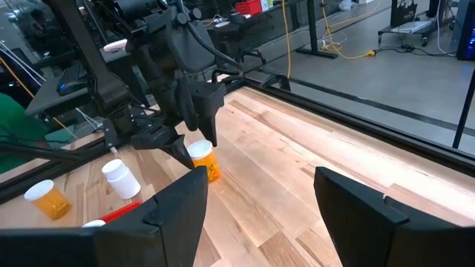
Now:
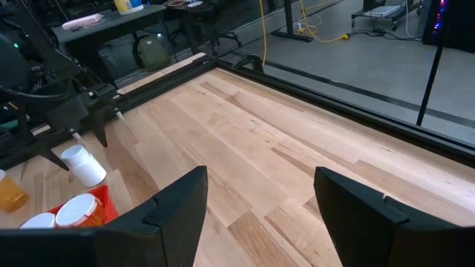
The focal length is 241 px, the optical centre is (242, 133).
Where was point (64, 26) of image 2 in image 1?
[105, 48]
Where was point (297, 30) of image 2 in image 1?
[322, 47]
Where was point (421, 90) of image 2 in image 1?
[457, 109]
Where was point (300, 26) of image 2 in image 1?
[325, 43]
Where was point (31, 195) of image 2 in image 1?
[73, 204]
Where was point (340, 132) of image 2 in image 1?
[372, 154]
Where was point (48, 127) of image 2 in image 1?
[89, 140]
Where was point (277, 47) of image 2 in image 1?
[301, 63]
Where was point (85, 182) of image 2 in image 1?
[121, 195]
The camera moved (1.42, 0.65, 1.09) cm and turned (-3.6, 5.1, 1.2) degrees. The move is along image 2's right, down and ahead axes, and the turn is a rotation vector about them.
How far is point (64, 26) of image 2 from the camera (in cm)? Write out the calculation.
In image 1: (105, 48)
Lens distortion: small
With the camera's turn undone = (105, 48) rotated by (3.6, -5.1, -1.2) degrees = (69, 28)
Shift in x = 69 - 64 = 5 px, too small to triangulate
Estimated depth: about 100.0 cm
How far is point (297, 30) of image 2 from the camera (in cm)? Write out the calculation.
In image 1: (322, 47)
Lens distortion: small
With the camera's turn undone = (322, 47) rotated by (3.6, -5.1, -1.2) degrees = (299, 30)
Shift in x = 299 - 297 = 2 px, too small to triangulate
Estimated depth: about 344.8 cm
